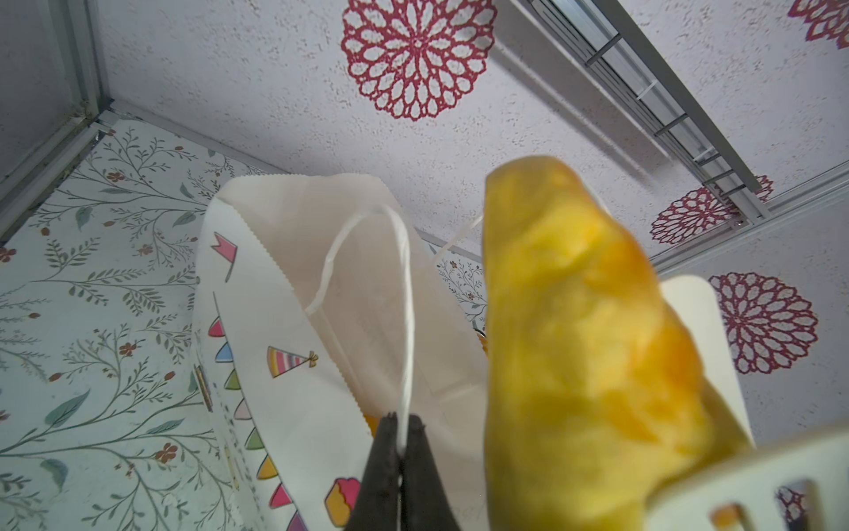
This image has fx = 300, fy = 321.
Input: Tell me the sideways offset of the bag seen at (x=293, y=375) relative to the end effector.
Output: Estimate: 0.051 meters to the left.
Input: how far till the fingertips are even with the bag seen at (x=293, y=375)
Output: Still 0.048 meters.
